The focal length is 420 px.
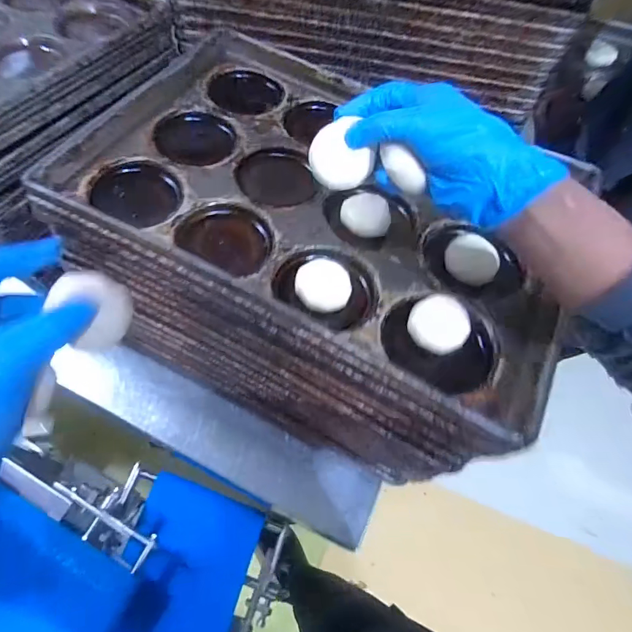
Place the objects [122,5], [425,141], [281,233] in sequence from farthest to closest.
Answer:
1. [122,5]
2. [281,233]
3. [425,141]

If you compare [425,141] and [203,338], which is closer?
[425,141]

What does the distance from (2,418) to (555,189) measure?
14.32 inches

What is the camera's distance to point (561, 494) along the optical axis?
1.54 m

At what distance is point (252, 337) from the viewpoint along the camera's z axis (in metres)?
0.45

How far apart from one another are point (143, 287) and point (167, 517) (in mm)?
437

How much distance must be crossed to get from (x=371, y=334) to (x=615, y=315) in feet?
0.56

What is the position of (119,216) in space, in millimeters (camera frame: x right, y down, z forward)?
(-219, -110, 442)

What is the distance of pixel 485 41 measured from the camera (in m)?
0.59

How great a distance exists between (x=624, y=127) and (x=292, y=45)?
1.621 feet

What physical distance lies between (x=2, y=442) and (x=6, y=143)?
1.353ft

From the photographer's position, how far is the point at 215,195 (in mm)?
467

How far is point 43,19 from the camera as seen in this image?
1.823 ft

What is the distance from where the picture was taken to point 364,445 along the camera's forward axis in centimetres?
51.8

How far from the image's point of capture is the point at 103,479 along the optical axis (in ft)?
3.82

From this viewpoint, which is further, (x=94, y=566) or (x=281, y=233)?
(x=94, y=566)

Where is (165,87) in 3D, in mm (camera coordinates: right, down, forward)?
(-200, -296, 534)

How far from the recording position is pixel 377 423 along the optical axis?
1.486ft

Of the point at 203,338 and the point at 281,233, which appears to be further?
the point at 203,338

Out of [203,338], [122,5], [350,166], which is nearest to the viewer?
[350,166]

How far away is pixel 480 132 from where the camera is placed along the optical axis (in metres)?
0.31

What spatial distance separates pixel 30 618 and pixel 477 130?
76.7 centimetres

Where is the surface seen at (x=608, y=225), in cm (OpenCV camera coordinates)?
(17.9, -5.6, 30.3)
